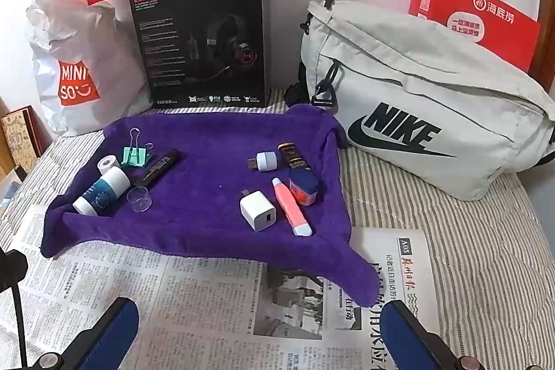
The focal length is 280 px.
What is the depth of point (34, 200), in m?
0.356
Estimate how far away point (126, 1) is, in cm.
35.8
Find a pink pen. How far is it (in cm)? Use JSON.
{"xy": [292, 205], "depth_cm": 30.0}
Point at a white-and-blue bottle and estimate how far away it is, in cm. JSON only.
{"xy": [101, 190], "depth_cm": 30.1}
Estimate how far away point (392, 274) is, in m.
0.254
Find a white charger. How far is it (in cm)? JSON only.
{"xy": [257, 210], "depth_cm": 27.9}
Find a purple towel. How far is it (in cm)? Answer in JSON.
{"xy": [202, 201], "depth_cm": 32.4}
